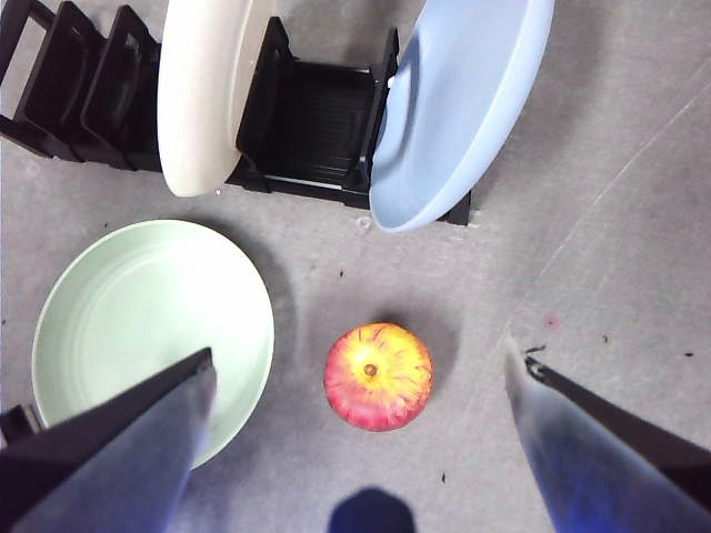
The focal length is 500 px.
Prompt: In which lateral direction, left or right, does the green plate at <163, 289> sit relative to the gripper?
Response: That's left.

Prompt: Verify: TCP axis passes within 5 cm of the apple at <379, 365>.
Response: no

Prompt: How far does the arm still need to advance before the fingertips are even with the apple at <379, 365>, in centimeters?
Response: About 15.5 cm.

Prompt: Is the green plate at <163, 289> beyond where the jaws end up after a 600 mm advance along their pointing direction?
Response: no

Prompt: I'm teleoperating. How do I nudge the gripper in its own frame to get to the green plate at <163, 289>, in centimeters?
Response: Move the gripper 16.5 cm to the left, 9.6 cm down and 26.4 cm forward.

